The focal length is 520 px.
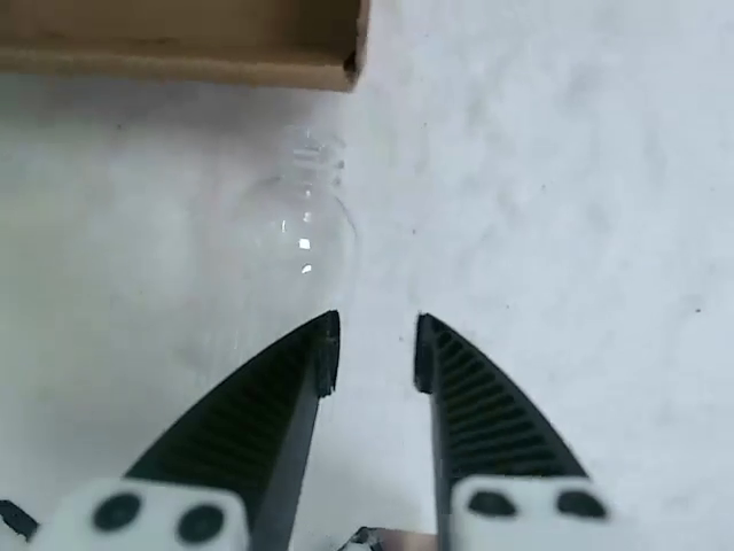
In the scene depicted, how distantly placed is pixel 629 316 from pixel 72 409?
22.4 centimetres

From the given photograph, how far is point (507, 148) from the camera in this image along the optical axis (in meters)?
0.167

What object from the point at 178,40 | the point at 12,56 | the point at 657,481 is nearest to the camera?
the point at 12,56

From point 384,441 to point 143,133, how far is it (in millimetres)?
148

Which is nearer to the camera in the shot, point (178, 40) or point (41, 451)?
point (178, 40)

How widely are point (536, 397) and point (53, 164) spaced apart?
19.5cm

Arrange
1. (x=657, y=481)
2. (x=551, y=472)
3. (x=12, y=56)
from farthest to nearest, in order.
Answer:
(x=657, y=481) > (x=12, y=56) > (x=551, y=472)

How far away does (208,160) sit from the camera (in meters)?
0.173

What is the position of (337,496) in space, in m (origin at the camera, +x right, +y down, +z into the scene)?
(-0.018, 0.098, 0.229)

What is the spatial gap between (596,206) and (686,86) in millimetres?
43

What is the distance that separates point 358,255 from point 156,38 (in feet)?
0.304

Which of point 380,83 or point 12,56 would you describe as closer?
point 12,56

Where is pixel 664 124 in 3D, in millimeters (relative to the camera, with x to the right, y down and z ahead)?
(89, -47, 161)

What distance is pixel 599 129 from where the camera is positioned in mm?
163

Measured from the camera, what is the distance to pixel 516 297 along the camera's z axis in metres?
0.188

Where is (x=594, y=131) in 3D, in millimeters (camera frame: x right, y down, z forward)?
(68, -45, 163)

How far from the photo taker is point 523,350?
196 millimetres

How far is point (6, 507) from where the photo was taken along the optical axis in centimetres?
24.3

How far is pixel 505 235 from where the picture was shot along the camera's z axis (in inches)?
7.03

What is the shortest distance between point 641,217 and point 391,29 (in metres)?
0.101

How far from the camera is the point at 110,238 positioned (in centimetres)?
18.6

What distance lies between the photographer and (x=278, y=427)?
0.097m
